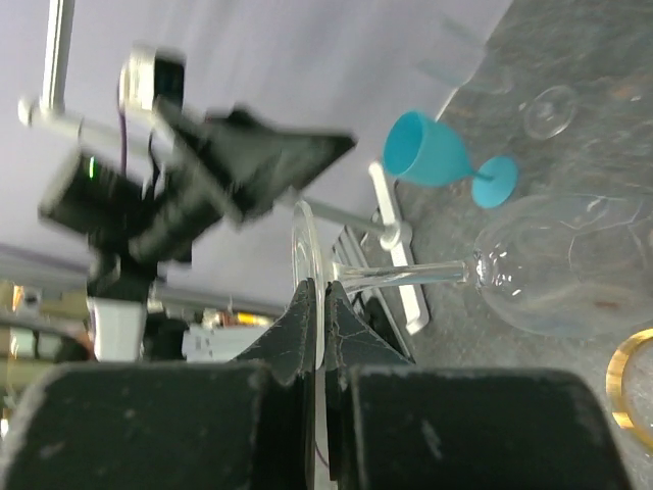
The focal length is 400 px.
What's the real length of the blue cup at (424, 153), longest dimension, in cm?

12

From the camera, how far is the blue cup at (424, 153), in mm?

452

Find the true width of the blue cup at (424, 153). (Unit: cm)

8

